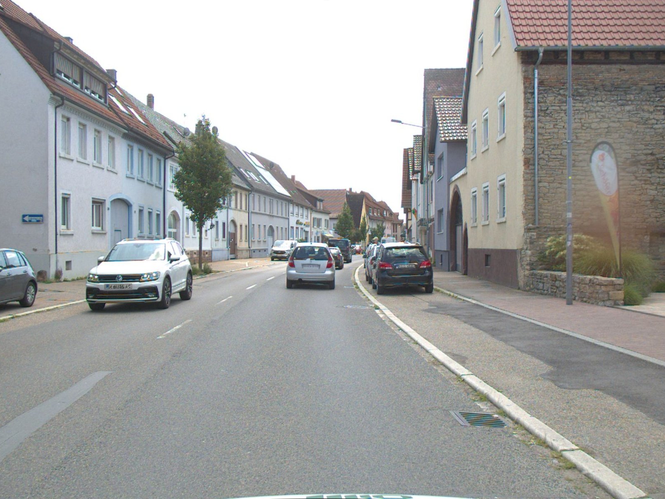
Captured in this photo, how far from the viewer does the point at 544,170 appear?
67.5 ft

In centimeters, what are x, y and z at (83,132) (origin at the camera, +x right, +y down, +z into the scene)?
(-1062, -477, 2844)

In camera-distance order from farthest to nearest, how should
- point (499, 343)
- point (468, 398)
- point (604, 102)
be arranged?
point (604, 102) > point (499, 343) > point (468, 398)

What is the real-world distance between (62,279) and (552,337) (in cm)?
2038

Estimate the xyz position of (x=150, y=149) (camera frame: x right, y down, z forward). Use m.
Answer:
(-10.23, -5.34, 37.48)

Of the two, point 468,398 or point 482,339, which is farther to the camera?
point 482,339

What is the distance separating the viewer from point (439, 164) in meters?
39.3

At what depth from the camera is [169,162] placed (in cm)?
4160

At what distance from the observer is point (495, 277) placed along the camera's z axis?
23.9 metres

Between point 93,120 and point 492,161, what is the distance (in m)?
17.0

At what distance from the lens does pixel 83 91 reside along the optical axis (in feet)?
94.6

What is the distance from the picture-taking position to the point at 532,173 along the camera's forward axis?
2053cm

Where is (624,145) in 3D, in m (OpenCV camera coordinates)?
(8.90, -3.01, 20.55)

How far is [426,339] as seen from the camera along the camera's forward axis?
36.1ft

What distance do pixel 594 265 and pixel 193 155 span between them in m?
24.9

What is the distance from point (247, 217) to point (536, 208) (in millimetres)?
50409

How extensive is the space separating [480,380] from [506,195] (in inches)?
594

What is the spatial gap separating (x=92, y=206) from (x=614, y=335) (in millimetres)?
23987

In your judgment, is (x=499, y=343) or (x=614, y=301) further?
(x=614, y=301)

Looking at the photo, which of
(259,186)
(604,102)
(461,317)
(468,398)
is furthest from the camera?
(259,186)

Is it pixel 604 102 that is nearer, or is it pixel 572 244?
pixel 572 244

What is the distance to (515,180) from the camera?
20742mm

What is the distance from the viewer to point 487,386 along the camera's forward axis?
747 cm
